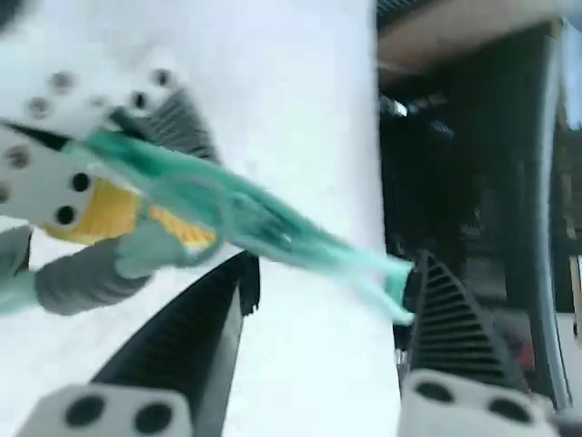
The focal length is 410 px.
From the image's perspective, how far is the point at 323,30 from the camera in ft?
1.68

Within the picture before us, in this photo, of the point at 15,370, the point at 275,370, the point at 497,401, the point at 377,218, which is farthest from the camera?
the point at 377,218

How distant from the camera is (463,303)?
11.3cm

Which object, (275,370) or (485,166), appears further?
(485,166)

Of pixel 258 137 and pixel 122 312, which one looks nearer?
pixel 122 312

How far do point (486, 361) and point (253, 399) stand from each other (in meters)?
0.34

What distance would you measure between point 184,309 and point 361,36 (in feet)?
1.78

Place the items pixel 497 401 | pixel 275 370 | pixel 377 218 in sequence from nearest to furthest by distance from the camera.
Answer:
pixel 497 401 < pixel 275 370 < pixel 377 218

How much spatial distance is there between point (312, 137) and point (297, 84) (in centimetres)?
6.2

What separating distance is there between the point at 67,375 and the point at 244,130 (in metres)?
0.26

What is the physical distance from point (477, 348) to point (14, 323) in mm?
292

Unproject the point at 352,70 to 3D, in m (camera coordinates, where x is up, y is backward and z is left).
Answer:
(0.197, -0.546, -0.069)

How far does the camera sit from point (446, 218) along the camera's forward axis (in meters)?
0.66

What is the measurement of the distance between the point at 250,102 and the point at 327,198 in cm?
14.5

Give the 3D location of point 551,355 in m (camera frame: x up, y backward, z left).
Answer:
(-0.166, -0.500, -0.306)

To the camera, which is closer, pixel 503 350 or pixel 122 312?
pixel 503 350

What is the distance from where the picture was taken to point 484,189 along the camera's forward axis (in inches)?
23.29

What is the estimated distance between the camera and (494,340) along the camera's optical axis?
0.319 ft

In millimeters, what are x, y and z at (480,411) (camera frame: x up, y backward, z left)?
(-35, -75, -33)

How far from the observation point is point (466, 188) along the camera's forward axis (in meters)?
0.63

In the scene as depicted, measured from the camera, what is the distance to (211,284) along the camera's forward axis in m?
0.12

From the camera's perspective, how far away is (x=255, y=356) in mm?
401

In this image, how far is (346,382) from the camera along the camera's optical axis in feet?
1.58
